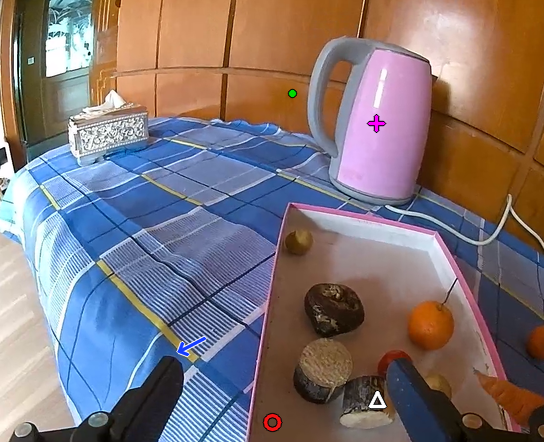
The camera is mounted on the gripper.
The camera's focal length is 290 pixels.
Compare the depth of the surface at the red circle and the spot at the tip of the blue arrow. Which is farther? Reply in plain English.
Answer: The spot at the tip of the blue arrow lies farther out.
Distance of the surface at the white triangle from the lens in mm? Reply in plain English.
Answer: Its depth is about 132 mm.
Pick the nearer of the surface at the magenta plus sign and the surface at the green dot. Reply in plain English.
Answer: The closer one is the surface at the magenta plus sign.
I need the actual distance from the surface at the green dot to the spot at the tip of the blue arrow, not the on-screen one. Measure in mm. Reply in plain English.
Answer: It's about 653 mm.
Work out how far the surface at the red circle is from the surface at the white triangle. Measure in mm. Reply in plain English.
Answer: Approximately 66 mm.
